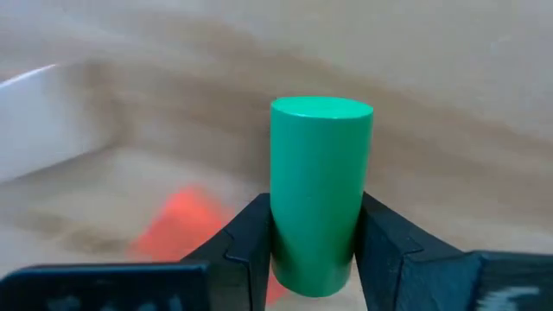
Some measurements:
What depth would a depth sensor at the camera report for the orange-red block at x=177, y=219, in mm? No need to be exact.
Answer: 124 millimetres
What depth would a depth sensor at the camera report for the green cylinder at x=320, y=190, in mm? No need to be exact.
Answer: 75 millimetres
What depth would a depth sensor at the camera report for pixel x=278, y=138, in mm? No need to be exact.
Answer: 78 millimetres
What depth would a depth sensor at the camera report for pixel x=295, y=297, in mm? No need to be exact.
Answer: 139 millimetres
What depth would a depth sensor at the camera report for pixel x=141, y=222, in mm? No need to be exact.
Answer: 126 millimetres
